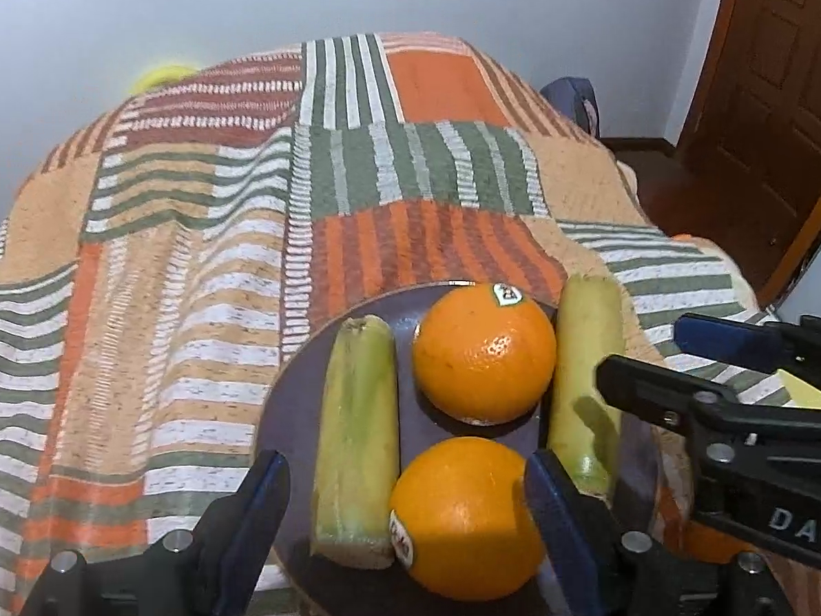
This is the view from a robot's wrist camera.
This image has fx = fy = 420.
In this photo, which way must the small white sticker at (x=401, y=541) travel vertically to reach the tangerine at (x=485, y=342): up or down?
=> up
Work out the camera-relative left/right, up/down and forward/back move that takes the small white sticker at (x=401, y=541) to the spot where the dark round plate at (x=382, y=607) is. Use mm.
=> 8 mm left; 40 mm down; 16 mm forward
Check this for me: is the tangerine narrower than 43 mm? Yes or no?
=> no
